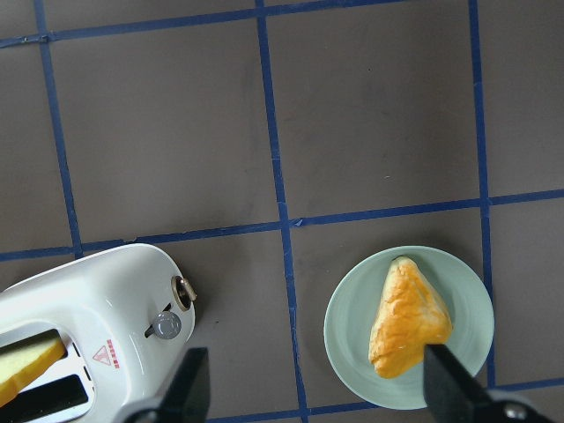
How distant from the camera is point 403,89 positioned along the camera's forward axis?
0.466 metres

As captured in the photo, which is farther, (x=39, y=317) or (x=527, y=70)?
(x=527, y=70)

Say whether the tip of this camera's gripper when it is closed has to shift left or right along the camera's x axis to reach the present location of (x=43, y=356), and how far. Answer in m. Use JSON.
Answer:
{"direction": "left", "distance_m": 0.199}

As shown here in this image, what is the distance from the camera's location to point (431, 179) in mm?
479

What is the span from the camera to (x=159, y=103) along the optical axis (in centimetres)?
46.5

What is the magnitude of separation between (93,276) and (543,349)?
0.522 meters

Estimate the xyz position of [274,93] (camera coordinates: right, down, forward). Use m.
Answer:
(-0.011, -0.134, 0.465)

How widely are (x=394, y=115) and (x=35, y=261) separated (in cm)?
45.3

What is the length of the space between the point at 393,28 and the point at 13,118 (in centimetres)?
44.1

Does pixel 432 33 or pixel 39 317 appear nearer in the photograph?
pixel 39 317

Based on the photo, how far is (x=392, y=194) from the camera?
48.1cm

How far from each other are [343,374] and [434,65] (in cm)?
37.3

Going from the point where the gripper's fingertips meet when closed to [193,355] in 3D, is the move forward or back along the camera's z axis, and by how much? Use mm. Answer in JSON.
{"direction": "back", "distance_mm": 20}

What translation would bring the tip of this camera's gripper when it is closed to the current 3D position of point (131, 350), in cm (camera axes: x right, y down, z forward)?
(-13.6, 5.5, 17.3)

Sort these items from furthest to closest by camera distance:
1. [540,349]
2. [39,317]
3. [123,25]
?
[540,349] → [123,25] → [39,317]

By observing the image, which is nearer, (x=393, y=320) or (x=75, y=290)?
(x=75, y=290)

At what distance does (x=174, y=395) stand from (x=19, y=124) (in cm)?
46.7

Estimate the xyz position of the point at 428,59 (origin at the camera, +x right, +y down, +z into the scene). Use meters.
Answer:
(0.163, -0.172, 0.462)

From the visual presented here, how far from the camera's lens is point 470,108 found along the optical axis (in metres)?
0.469

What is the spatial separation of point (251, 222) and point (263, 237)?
2.2cm

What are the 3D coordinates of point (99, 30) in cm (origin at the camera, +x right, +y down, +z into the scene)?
(-20.5, -20.1, 45.4)

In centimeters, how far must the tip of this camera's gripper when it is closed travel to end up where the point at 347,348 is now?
35.7

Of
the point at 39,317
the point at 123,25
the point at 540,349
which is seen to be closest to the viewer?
the point at 39,317

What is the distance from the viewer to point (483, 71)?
1.523 feet

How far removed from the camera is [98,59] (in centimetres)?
45.8

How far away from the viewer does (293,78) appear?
0.463 meters

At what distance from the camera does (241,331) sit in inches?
19.68
